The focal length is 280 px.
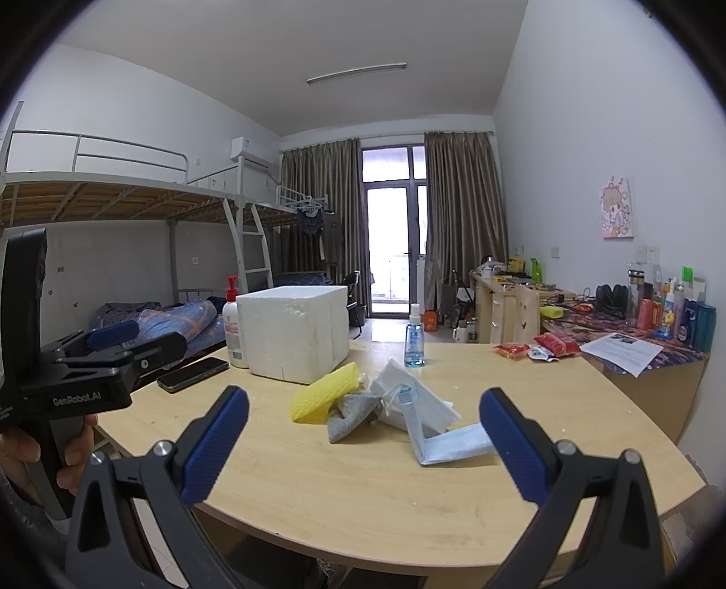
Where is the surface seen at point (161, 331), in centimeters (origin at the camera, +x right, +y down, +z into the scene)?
(-109.7, 12.6, 122.4)

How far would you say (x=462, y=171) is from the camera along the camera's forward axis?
3.31 meters

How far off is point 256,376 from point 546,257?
7.927 feet

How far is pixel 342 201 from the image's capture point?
3.80 m

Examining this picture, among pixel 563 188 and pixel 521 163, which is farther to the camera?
pixel 521 163

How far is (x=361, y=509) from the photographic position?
0.738 feet

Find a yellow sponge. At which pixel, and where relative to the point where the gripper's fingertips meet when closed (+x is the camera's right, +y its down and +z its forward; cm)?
(323,393), offset (-5.1, 7.1, 20.8)

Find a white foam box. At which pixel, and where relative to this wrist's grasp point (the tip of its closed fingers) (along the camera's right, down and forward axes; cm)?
(295, 333), offset (-12.0, 0.7, 35.1)

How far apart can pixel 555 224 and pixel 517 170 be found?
1.21 m

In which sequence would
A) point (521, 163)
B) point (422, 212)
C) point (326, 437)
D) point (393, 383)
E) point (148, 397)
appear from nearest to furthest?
1. point (393, 383)
2. point (326, 437)
3. point (148, 397)
4. point (521, 163)
5. point (422, 212)

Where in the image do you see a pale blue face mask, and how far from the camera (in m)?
(447, 446), 0.288 m

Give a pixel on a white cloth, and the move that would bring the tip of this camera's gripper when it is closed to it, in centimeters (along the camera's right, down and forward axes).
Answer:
(424, 400), offset (6.7, 6.7, 16.6)

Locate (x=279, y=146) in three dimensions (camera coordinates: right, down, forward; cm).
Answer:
(-138.3, -267.9, 387.8)

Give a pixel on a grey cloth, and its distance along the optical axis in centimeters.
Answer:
(351,415), 30.4 centimeters

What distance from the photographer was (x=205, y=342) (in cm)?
154.6

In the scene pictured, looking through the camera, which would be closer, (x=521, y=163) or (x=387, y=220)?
(x=521, y=163)

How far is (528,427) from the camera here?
78 millimetres

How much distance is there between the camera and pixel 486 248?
3421mm

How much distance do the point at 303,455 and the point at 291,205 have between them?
3.19 meters

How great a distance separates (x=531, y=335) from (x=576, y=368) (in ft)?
1.91

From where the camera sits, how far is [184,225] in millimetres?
2384

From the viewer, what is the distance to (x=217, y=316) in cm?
176.8
